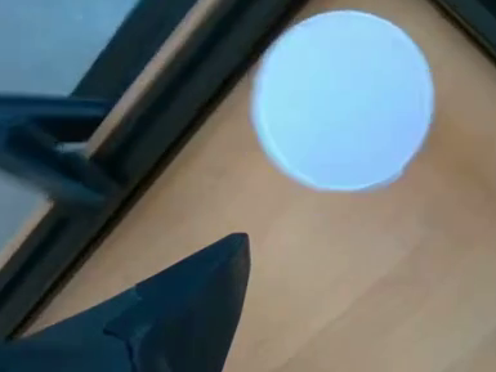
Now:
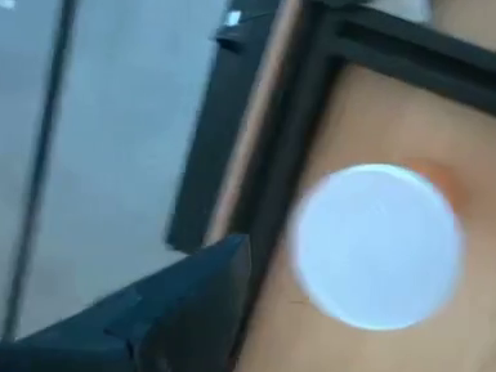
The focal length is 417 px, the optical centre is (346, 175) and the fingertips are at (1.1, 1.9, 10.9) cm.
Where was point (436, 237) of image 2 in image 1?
[413, 94]
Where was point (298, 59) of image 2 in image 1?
out of view
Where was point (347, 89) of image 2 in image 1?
out of view
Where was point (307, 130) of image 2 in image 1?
[290, 3]
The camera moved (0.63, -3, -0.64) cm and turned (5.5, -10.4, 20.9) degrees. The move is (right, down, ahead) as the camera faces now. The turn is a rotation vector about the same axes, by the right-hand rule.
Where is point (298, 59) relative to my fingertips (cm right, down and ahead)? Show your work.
Same point in image 1: out of view, so can't triangulate
Estimated depth ≈ 16.2 cm
Right of the camera = (x - centre x) × depth / focal length = (298 - 346) × 16.2 / 417 = -1.9 cm
Down from the camera = (y - centre y) × depth / focal length = (59 - 175) × 16.2 / 417 = -4.5 cm
Offset = (right, down, depth) - fingertips = (-1.9, -4.5, 16.2) - (1.1, 1.9, 10.9) = (-3.0, -6.4, 5.3) cm
Is that point where the fingertips would close? no
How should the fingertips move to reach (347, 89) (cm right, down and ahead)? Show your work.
Same point in image 1: out of view, so can't triangulate
Estimated depth ≈ 17.7 cm
Right of the camera = (x - centre x) × depth / focal length = (347 - 346) × 17.7 / 417 = 0.0 cm
Down from the camera = (y - centre y) × depth / focal length = (89 - 175) × 17.7 / 417 = -3.7 cm
Offset = (right, down, depth) - fingertips = (0.0, -3.7, 17.7) - (1.1, 1.9, 10.9) = (-1.1, -5.6, 6.8) cm
Is that point where the fingertips would close? no
